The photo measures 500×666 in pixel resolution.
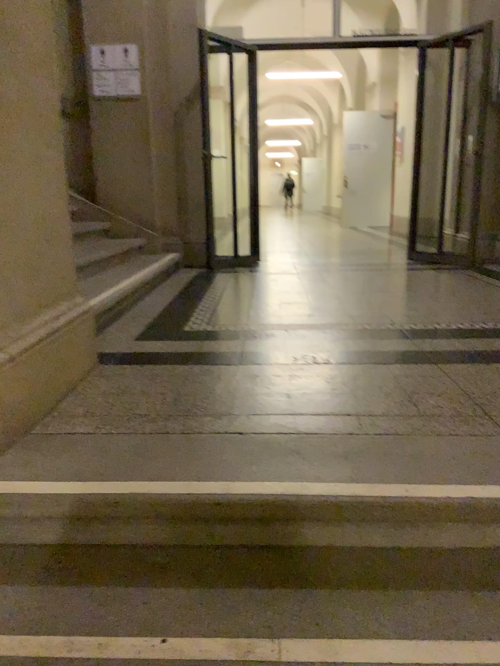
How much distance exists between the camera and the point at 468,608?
1.13 m

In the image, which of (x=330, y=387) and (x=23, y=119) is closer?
(x=23, y=119)

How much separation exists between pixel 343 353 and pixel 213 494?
4.11 feet

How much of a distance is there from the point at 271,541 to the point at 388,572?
0.28 metres

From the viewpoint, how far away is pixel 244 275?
4.58 meters

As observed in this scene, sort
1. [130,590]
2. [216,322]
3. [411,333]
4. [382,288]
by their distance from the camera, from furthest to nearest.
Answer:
[382,288] → [216,322] → [411,333] → [130,590]

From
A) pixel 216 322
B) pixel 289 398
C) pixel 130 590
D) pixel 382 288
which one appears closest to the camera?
pixel 130 590

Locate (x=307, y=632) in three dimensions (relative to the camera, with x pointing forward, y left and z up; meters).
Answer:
(1.08, -0.11, -0.60)

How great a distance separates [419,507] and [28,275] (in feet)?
4.35

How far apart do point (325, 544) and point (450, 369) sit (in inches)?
42.2

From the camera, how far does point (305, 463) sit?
1433mm

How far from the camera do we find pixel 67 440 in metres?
1.60

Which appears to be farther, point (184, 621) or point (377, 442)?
point (377, 442)

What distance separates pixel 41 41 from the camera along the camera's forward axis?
1.85 m

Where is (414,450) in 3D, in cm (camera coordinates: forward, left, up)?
(149, -45, -34)

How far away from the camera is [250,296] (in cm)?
377

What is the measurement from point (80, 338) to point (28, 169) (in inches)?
26.2

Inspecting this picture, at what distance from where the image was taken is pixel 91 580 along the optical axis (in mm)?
1235

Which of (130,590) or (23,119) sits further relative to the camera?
(23,119)

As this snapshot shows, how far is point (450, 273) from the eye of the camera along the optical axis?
4375mm

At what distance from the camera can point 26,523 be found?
1.35 meters

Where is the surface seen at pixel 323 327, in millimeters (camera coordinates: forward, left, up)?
(2889, -387, -11)

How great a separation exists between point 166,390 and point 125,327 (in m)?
1.10
